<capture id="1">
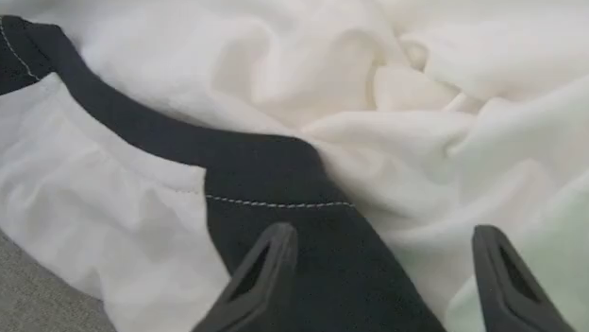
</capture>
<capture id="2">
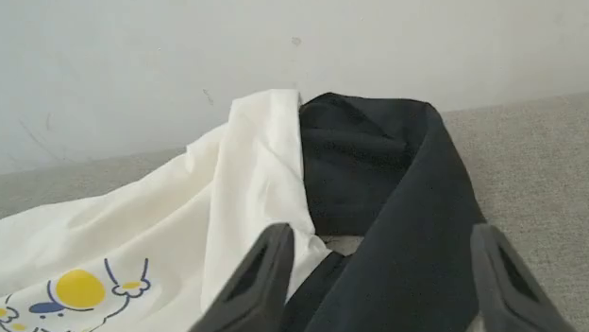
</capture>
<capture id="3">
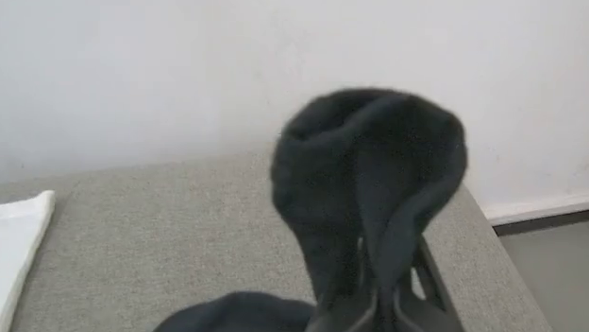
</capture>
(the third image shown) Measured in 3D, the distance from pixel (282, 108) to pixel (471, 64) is 23 centimetres.
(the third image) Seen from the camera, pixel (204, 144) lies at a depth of 59 centimetres.
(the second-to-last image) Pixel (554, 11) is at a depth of 42 centimetres.
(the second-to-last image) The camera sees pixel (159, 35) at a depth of 54 centimetres.
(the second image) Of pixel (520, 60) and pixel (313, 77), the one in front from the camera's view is pixel (520, 60).
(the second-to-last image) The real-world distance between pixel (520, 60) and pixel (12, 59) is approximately 57 centimetres.
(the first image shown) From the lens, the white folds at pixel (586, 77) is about 11 centimetres away.
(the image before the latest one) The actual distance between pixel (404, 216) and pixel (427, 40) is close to 30 centimetres.
